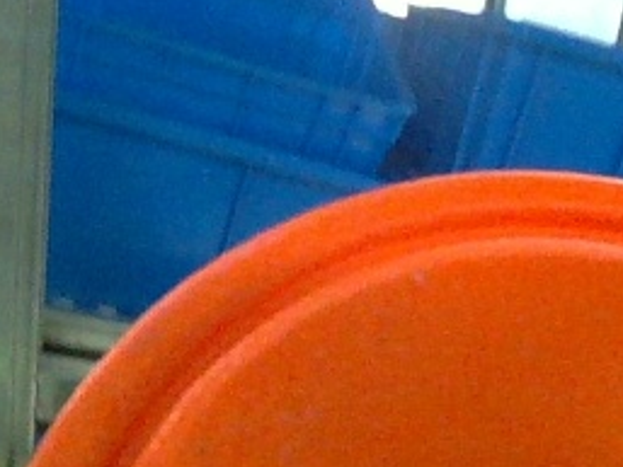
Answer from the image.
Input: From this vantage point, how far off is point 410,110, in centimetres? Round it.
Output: 85 centimetres
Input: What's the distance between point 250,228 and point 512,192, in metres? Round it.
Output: 0.76 metres
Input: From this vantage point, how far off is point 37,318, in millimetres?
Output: 687 millimetres
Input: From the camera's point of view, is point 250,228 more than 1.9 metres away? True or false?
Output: false
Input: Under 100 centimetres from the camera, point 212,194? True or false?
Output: true
